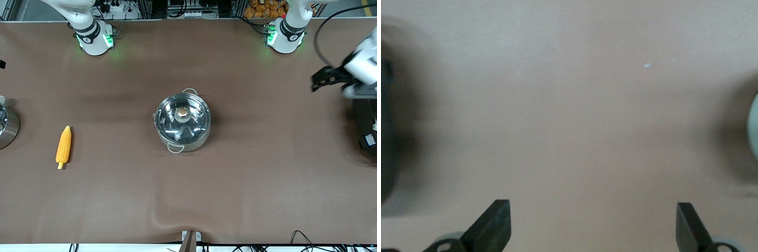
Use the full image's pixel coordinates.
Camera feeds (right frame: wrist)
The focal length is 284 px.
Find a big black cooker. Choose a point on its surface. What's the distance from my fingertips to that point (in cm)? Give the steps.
Where the fingertips would meet: at (593, 217), depth ≈ 16.4 cm
Big black cooker: at (384, 144), depth ≈ 50.7 cm
Forward = object depth - fingertip depth = 50.7 - 16.4 = 34.3 cm
Right of the fingertips ≈ -40.1 cm
Down from the fingertips ≈ -0.1 cm
Total distance = √(forward² + right² + down²) = √(34.3² + (-40.1)² + (-0.1)²) = 52.8 cm
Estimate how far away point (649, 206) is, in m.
0.625
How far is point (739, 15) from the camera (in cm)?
55.8
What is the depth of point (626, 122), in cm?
58.9
